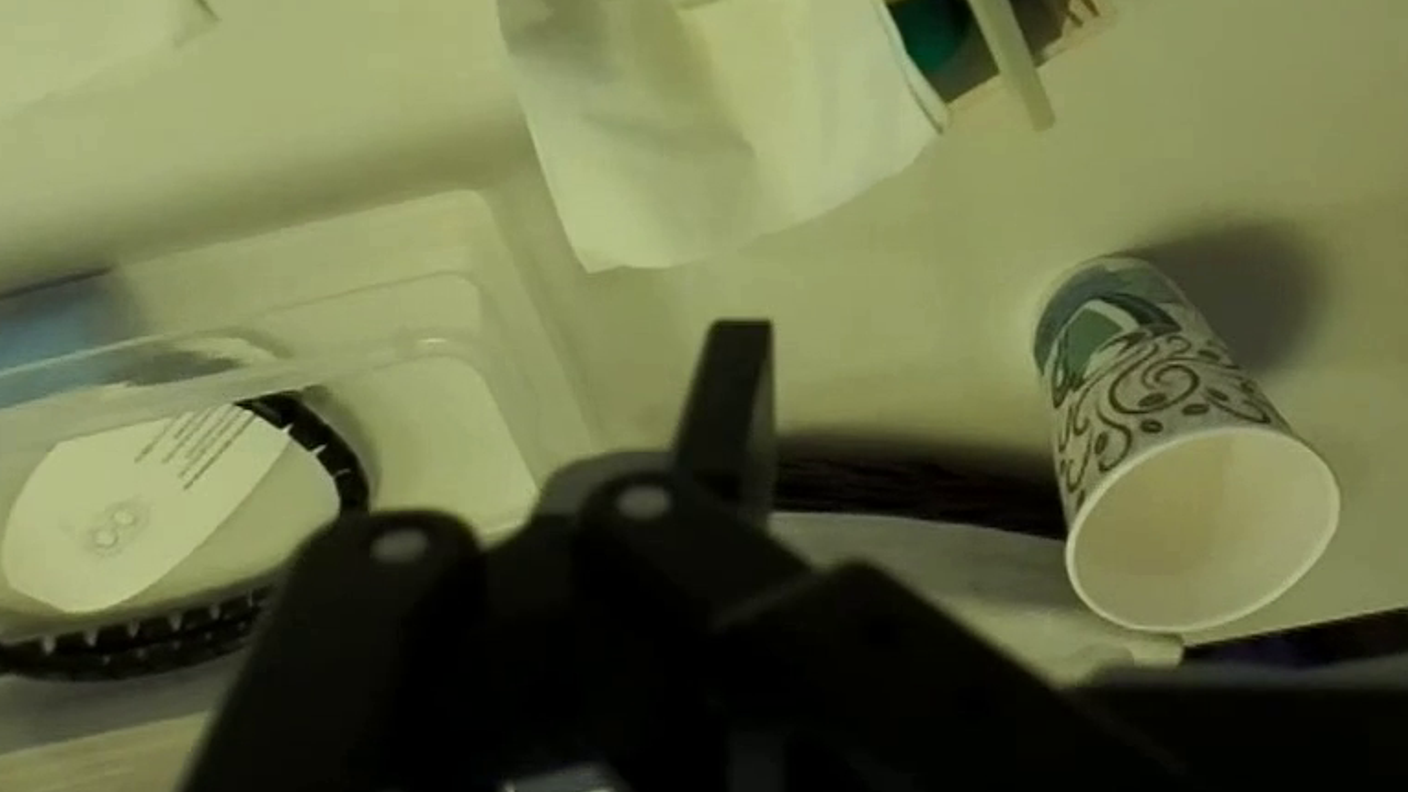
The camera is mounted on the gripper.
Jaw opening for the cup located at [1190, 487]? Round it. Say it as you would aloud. Eight centimetres.
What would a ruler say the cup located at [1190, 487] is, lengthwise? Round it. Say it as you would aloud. Twelve centimetres.
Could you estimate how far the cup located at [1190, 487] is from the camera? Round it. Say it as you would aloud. Forty-five centimetres.
